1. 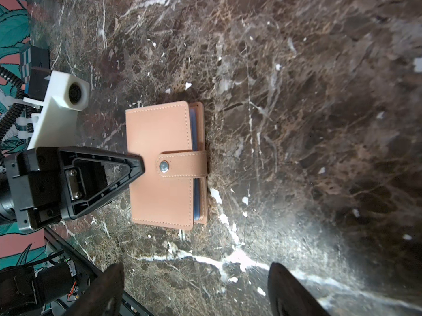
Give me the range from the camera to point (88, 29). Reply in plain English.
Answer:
Estimated at 30.5 centimeters.
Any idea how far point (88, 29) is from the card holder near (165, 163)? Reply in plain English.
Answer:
Looks like 28.9 centimeters.
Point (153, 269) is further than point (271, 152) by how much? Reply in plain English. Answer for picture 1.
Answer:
by 9.3 centimeters
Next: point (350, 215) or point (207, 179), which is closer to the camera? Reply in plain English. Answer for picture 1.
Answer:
Point (350, 215) is nearer the lens.
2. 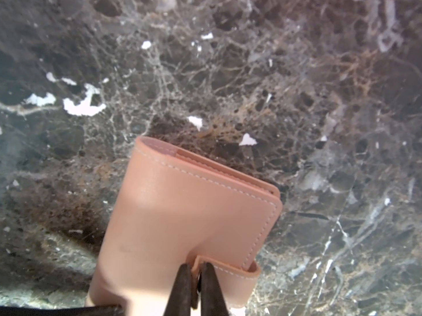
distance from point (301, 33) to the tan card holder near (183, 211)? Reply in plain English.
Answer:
That's roughly 9.4 centimeters.
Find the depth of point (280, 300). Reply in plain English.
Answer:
That's 12.2 centimeters.
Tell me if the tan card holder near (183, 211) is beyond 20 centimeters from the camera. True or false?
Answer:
False.
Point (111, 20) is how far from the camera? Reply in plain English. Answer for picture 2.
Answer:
Looks like 8.8 centimeters.
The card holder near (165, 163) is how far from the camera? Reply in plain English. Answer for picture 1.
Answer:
The camera is 17.4 centimeters from the card holder near (165, 163).
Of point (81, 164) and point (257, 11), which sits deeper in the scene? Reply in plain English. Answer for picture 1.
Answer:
The more distant is point (81, 164).
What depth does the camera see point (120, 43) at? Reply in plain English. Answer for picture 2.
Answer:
Roughly 9.0 centimeters from the viewpoint.
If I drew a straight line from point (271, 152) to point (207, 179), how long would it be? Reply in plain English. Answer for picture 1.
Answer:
The distance is about 6.2 centimeters.
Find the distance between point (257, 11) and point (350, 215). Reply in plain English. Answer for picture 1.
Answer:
Around 13.8 centimeters, point to point.
